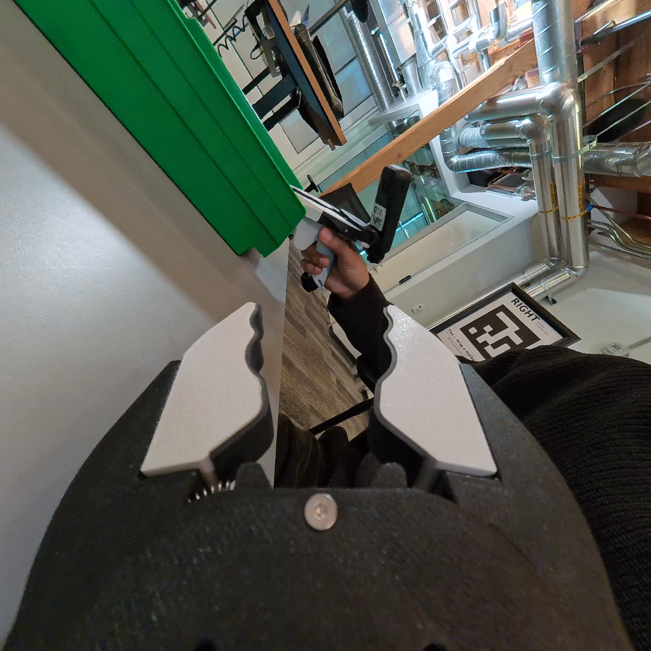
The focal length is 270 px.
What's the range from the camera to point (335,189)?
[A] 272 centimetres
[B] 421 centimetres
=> [A]
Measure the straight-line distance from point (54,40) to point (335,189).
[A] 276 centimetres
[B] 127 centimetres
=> [A]
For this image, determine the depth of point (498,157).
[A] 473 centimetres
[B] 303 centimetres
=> [B]
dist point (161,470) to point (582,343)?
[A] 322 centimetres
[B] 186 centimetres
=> [A]
